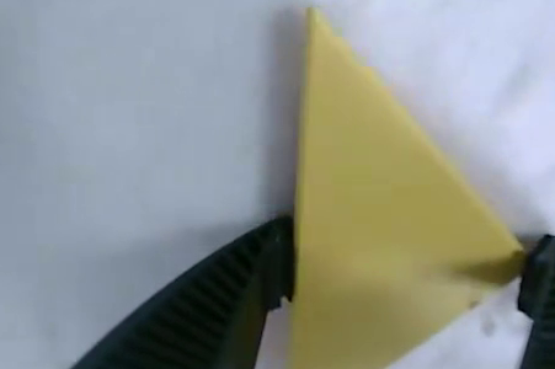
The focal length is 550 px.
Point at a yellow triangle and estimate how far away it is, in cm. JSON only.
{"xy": [401, 249], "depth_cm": 11.8}
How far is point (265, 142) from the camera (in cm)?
12.0
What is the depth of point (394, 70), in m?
0.111
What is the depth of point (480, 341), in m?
0.140
